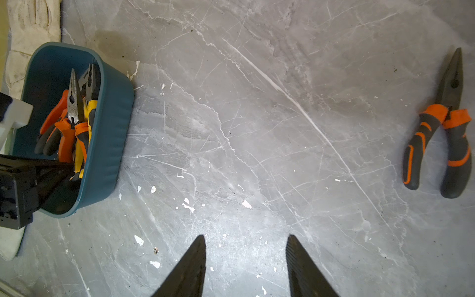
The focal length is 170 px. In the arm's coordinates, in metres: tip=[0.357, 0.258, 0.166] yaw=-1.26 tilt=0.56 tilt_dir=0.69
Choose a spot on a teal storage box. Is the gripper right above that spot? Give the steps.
Teal storage box: pixel (55, 58)
Where the gripper would land: (267, 192)
Offset right in the picture ≈ -0.334 m
Offset up in the picture ≈ 0.193 m
Picture right, in the arm's axes = (cos(yaw), sin(yaw)) = (cos(-1.26), sin(-1.26)) = (0.306, -0.952)
Picture up, in the arm's axes = (-sin(yaw), cos(yaw)) = (0.952, 0.306)
Move = offset right × picture right + offset up × picture up = -0.334 × (0.306, -0.952) + 0.193 × (0.952, 0.306) = (0.082, 0.377) m
Goal = tip + move = (0.357, 0.258) + (0.082, 0.377) = (0.439, 0.635) m
Length of the move = √(0.082² + 0.377²) = 0.386 m
Lined up (within 0.02 m)? 0.386 ≥ 0.02, so no
